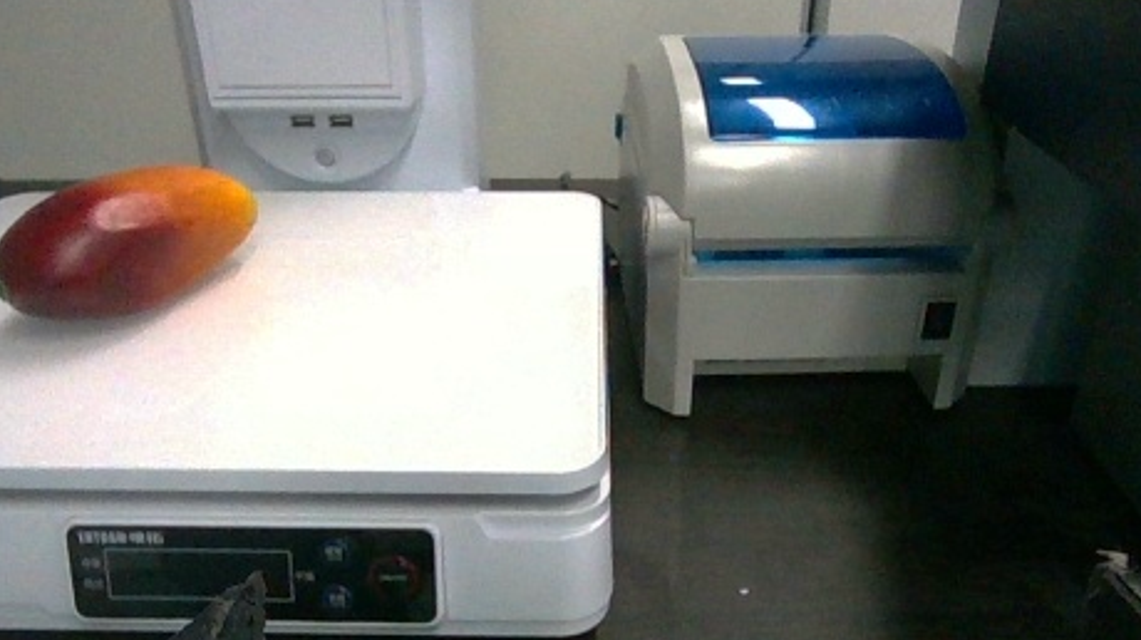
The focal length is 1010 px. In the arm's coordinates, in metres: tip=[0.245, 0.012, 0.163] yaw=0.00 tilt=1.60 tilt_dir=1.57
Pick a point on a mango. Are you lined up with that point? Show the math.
Mango: pixel (120, 239)
Going straight down, the gripper lands: below the picture
Offset right in the picture ≈ -0.195 m
Offset up in the picture ≈ 0.312 m
Picture right, in the arm's axes = (cos(yaw), sin(yaw)) = (cos(0.00), sin(0.00)) = (1.000, 0.000)
Picture up, in the arm's axes = (-sin(yaw), cos(yaw)) = (0.000, 1.000)
Move = offset right × picture right + offset up × picture up = -0.195 × (1.000, 0.000) + 0.312 × (0.000, 1.000) = (-0.195, 0.312) m
Target = tip + move = (0.245, 0.012) + (-0.195, 0.312) = (0.050, 0.324) m
Distance to move = √((-0.195)² + 0.312²) = 0.368 m
Lined up (within 0.02 m)? 0.368 ≥ 0.02, so no
